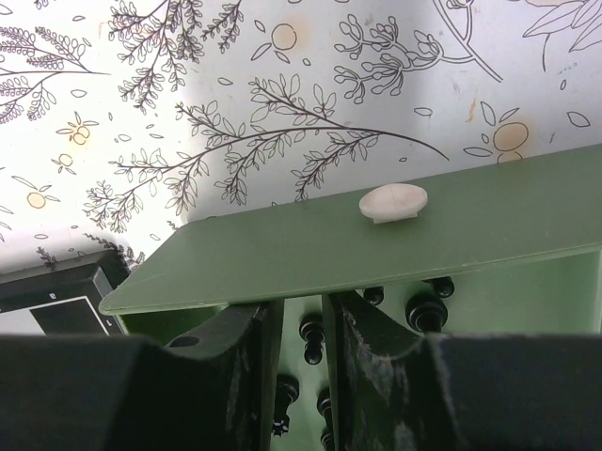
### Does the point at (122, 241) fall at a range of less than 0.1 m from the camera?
no

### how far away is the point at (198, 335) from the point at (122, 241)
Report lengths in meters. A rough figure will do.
about 0.12 m

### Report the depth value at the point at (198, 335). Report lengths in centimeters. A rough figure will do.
about 8 cm

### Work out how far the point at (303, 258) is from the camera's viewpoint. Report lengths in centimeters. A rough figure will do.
about 11 cm

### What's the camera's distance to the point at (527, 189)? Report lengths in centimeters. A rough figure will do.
about 12 cm

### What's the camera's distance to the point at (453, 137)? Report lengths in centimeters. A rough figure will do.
about 14 cm

